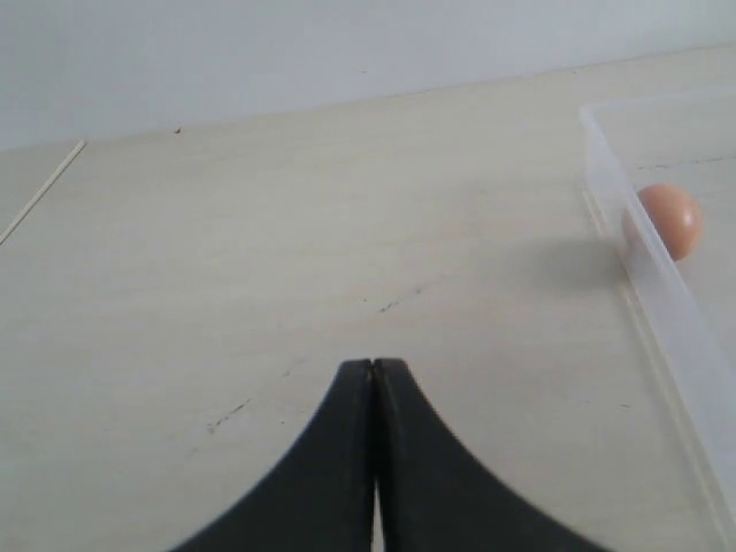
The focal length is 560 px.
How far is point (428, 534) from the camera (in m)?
0.06
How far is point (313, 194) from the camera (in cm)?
50.1
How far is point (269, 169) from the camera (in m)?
0.55
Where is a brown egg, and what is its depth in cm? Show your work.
Position in the image: (673, 212)
Endpoints: (658, 184), (694, 248)
Span in the image = sqrt((694 - 658)**2 + (248 - 184)**2) = 73 px
Real span ~ 4.4 cm
Depth = focal length * real span / span in the image = 560 * 4.4 / 73 = 33.8 cm
